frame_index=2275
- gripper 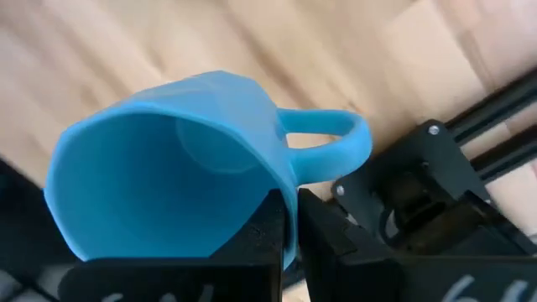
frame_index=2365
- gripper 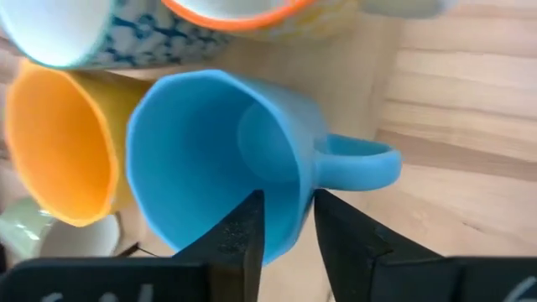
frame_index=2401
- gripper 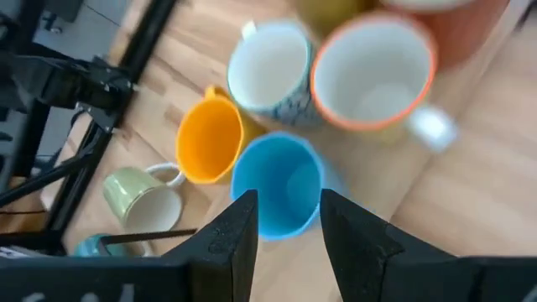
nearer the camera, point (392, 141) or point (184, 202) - point (392, 141)
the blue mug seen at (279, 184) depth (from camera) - 29.1 centimetres
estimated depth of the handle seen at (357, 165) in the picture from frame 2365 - 11.0 centimetres
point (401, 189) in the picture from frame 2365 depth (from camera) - 22.2 centimetres
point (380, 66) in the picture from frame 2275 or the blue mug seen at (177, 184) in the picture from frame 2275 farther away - point (380, 66) in the picture from frame 2275
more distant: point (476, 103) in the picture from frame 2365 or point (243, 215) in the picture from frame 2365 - point (476, 103) in the picture from frame 2365
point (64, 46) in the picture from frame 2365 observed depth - 12.2 centimetres
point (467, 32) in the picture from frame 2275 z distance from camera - 24.7 centimetres
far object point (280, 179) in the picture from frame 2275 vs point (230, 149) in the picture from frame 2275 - point (230, 149) in the picture from frame 2275
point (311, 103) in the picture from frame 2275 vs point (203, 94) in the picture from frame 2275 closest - point (203, 94) in the picture from frame 2275
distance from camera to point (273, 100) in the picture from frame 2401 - 23.2 centimetres
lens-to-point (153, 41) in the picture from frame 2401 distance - 59.5 centimetres
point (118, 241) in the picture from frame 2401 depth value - 29.3 centimetres
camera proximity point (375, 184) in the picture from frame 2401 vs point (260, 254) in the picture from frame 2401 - point (375, 184) in the picture from frame 2401
